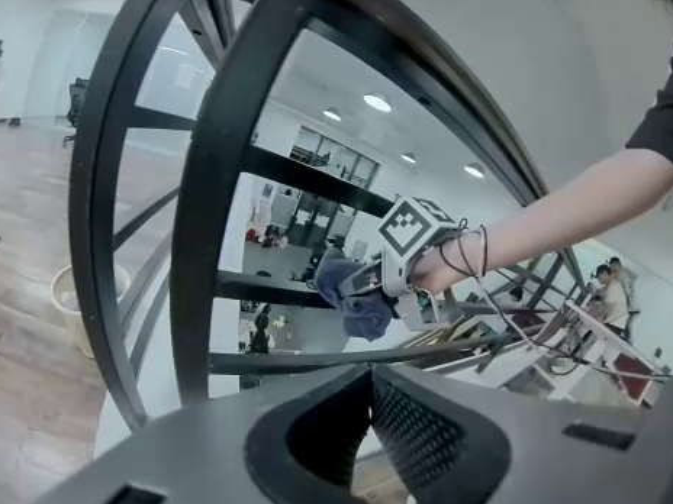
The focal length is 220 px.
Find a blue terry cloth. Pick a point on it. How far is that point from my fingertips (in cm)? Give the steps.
Where the fingertips would meet: at (383, 355), depth ≈ 11.0 cm
Blue terry cloth: at (366, 313), depth ≈ 32.5 cm
Forward = object depth − fingertip depth = 32.5 − 11.0 = 21.5 cm
Right of the fingertips ≈ -1.1 cm
Down from the fingertips ≈ 3.6 cm
Total distance = √(forward² + right² + down²) = √(21.5² + (-1.1)² + 3.6²) = 21.8 cm
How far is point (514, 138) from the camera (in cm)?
36.8
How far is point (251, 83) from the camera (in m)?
0.166
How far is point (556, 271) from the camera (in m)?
1.060
